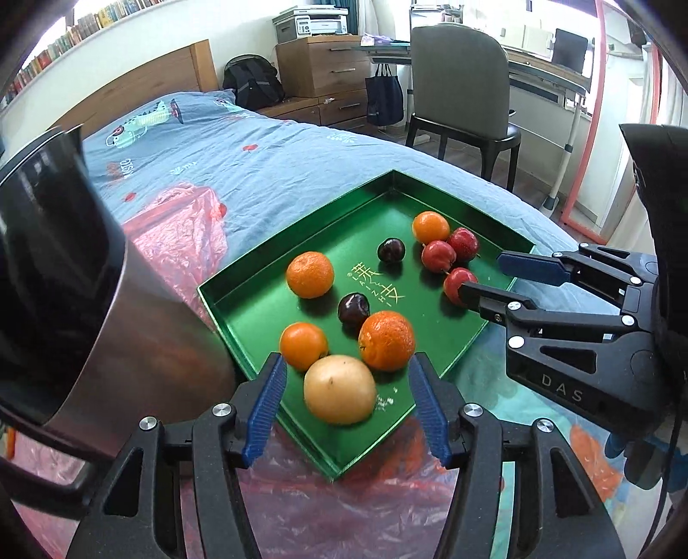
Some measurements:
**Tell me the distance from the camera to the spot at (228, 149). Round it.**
58 centimetres

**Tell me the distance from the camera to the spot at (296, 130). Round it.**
63 centimetres

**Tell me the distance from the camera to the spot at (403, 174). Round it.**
33 centimetres

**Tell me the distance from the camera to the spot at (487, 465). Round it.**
5 centimetres

